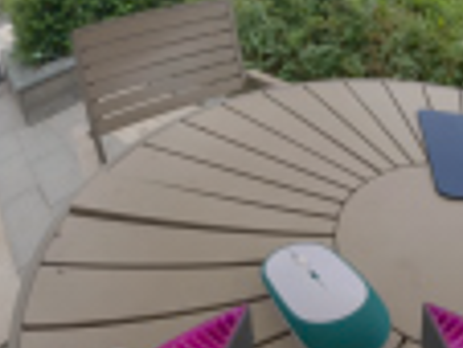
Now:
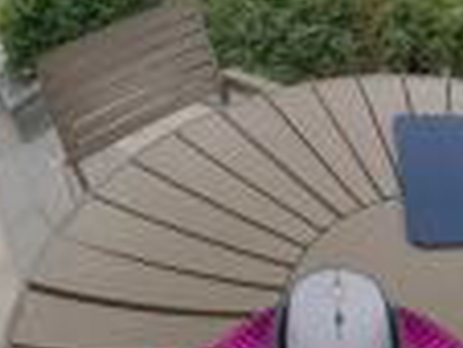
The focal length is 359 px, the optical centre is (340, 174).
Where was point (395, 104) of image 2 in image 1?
[416, 100]
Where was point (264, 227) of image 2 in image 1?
[314, 174]
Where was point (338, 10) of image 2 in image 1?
[349, 33]
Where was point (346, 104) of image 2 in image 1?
[374, 96]
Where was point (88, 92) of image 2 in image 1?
[119, 69]
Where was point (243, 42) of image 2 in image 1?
[256, 55]
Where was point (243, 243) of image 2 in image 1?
[297, 184]
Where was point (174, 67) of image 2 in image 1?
[202, 60]
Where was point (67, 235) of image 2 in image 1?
[114, 171]
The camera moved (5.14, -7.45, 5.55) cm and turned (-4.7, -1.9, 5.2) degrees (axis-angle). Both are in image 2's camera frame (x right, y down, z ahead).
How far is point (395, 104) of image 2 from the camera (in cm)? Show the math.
Match in image 1: (416, 100)
Lens distortion: small
Corrected for the turn = (416, 100) rotated by (4.7, 1.9, -5.2) degrees = (422, 61)
Disparity in y = 61 − 104 = -43 px
Pixels from centre = 61 − 174 = -113 px
Depth = (focal length × move down − pixels from centre × move ahead) / disparity = (359 × (-7.45) − (-113) × 5.55) / (-43) = (-2674.55 − (-627.15)) / (-43) = -2047.4 / (-43) = 47.6 cm
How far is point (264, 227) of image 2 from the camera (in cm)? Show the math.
Match in image 1: (314, 174)
Lens distortion: small
Corrected for the turn = (314, 174) rotated by (4.7, 1.9, -5.2) degrees = (325, 146)
Disparity in y = 146 − 227 = -81 px
Pixels from centre = 146 − 174 = -28 px
Depth = (focal length × move down − pixels from centre × move ahead) / disparity = (359 × (-7.45) − (-28) × 5.55) / (-81) = (-2674.55 − (-155.4)) / (-81) = -2519.15 / (-81) = 31.1 cm
